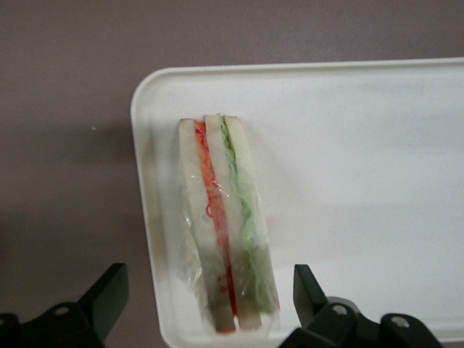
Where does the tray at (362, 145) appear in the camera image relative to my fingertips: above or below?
Above

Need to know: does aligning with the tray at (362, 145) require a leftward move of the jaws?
No

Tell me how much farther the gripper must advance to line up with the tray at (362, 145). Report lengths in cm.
About 8.7 cm

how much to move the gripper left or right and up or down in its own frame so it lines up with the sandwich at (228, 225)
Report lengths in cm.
0.9 cm right, 2.3 cm up

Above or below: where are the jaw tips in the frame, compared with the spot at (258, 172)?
Below

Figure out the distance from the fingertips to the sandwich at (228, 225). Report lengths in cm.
About 2.6 cm

